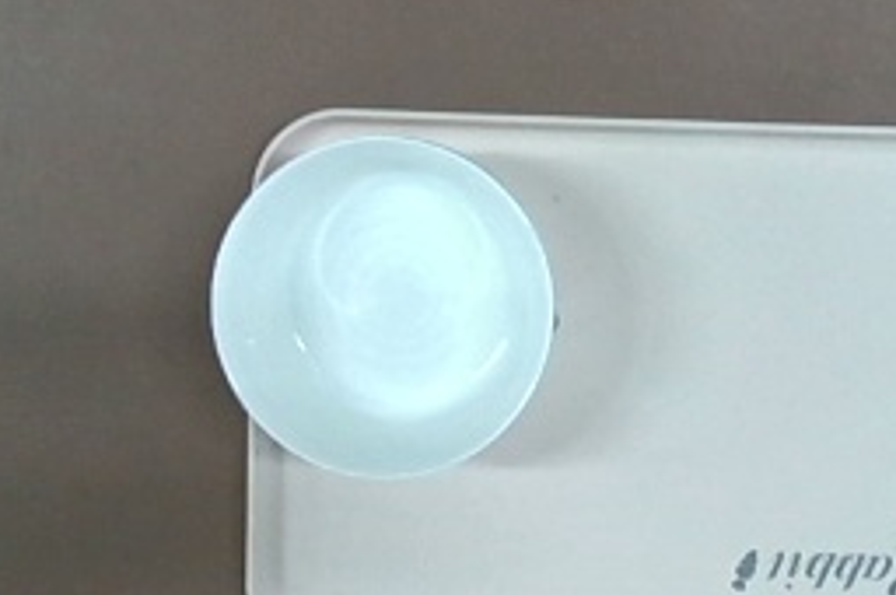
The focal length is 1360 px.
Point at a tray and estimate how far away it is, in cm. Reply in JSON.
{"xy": [768, 481], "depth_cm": 52.3}
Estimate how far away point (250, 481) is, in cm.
53.1
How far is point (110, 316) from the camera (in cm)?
53.0
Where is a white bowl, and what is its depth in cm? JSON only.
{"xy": [376, 281], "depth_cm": 50.7}
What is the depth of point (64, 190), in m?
0.527
